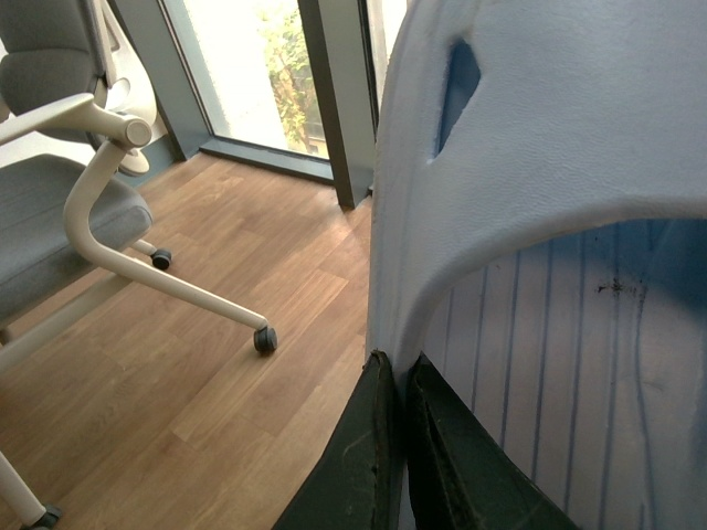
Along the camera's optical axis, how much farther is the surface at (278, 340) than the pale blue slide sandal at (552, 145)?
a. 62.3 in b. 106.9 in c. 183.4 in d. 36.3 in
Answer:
d. 36.3 in
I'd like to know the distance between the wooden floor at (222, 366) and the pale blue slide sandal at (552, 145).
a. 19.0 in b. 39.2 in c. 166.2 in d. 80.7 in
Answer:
b. 39.2 in
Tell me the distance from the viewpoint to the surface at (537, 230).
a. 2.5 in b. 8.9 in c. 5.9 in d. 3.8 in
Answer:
a. 2.5 in
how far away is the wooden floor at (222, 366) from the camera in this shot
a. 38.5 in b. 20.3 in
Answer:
a. 38.5 in
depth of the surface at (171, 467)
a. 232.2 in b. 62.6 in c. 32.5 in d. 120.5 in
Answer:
c. 32.5 in
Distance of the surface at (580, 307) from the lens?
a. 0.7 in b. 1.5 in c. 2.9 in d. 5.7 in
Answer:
d. 5.7 in
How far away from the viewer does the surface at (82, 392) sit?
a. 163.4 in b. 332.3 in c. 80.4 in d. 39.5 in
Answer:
d. 39.5 in
